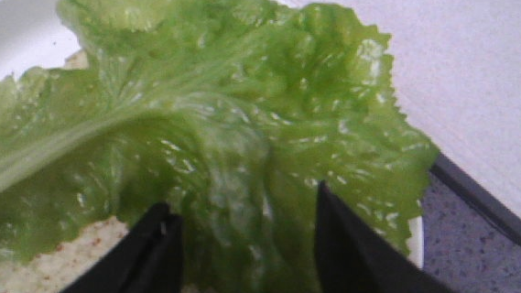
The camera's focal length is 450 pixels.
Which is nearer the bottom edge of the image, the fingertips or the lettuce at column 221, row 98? the fingertips
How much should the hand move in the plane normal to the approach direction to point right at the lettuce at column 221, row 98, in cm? 0.8 cm left, 2.7 cm up
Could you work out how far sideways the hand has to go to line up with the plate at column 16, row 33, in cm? 8.7 cm left
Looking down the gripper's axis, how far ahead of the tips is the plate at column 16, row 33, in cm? about 7.1 cm
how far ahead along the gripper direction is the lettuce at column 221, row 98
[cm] about 2.9 cm
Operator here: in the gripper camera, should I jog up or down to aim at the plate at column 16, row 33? up
